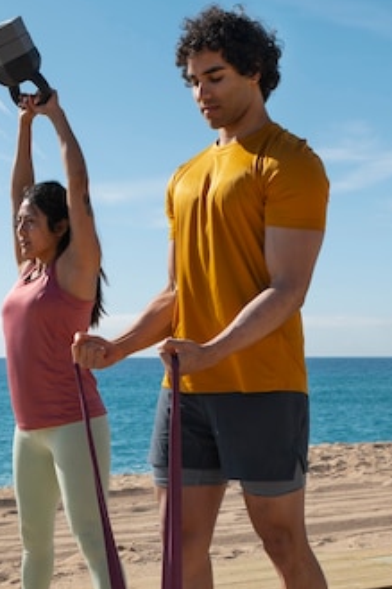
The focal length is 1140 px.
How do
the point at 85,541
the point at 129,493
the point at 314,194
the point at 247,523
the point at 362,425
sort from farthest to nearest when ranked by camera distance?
the point at 362,425
the point at 129,493
the point at 247,523
the point at 85,541
the point at 314,194

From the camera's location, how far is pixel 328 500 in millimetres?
9753

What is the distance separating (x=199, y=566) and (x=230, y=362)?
53 cm

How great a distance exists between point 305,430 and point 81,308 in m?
0.97

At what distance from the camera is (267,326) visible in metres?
2.57

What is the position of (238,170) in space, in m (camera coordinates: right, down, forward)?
(0.10, -0.29, 2.69)

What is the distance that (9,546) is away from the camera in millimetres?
7990

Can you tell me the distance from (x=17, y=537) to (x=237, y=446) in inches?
247

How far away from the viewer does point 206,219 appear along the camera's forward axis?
2768 millimetres

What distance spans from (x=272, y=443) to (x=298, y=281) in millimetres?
380

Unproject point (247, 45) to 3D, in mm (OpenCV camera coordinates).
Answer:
(123, -594, 2729)

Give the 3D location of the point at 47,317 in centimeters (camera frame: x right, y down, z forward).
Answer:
(-45, 7, 342)

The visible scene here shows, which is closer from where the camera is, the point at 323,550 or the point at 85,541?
the point at 85,541

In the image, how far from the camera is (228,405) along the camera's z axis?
8.85ft

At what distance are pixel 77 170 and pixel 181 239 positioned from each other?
2.17ft

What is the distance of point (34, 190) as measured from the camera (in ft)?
11.7

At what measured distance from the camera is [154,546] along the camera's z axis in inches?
285

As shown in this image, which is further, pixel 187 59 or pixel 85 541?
pixel 85 541

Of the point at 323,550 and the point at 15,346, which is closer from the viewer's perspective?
the point at 15,346

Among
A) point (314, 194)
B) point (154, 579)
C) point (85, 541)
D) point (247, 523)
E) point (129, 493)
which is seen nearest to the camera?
point (314, 194)

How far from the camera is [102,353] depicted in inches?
109

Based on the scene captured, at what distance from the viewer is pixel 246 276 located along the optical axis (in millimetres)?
2719

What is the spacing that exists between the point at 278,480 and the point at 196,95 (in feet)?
3.15
